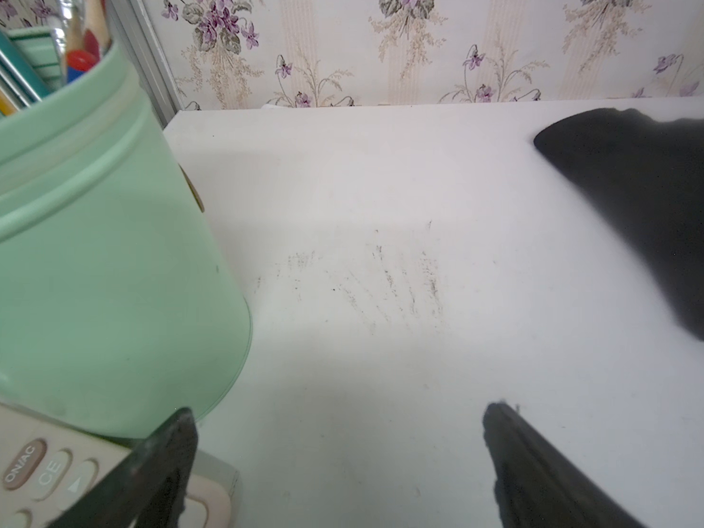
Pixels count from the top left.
How far does the mint cup @ (65, 253) sit from the gripper fingertips? -> 3.7 inches
